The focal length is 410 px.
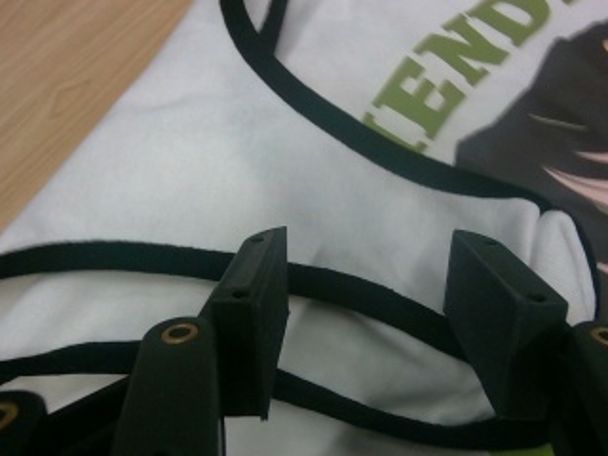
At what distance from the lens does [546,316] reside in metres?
0.063

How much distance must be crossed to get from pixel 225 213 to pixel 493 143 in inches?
3.33

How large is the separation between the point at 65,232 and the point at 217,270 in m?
0.043

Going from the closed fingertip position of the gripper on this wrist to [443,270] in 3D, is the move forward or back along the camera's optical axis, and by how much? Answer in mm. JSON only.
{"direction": "back", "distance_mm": 17}

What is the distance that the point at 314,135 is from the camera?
13.3 cm

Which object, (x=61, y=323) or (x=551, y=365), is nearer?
(x=551, y=365)

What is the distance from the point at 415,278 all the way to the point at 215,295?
0.049 m

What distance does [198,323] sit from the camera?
0.225 ft

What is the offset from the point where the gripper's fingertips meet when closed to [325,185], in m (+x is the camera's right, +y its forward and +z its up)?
(-0.010, 0.013, 0.021)

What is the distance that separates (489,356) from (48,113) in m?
0.184

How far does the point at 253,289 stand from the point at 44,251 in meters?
0.071

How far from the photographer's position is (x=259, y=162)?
13.3 centimetres

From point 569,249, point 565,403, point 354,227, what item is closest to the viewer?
point 565,403

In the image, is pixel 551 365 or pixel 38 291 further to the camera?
pixel 38 291

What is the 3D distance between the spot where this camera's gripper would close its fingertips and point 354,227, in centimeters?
1.0

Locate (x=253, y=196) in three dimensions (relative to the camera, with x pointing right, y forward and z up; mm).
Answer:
(-15, 129, 10)

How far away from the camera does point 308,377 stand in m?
0.107

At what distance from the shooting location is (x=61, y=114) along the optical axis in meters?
0.171

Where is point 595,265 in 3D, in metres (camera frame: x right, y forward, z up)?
(0.075, 0.101, -0.010)

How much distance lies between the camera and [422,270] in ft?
0.319

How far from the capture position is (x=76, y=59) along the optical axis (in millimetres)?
182

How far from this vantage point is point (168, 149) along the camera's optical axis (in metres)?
0.135

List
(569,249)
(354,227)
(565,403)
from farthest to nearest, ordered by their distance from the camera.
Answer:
(354,227) → (569,249) → (565,403)

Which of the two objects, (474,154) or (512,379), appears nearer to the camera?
(512,379)

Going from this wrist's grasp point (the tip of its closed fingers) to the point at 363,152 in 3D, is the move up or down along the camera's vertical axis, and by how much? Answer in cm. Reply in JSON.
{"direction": "up", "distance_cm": 3.1}

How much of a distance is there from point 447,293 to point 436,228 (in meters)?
0.019

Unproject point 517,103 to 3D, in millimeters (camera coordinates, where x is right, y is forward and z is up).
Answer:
(67, 125, 39)
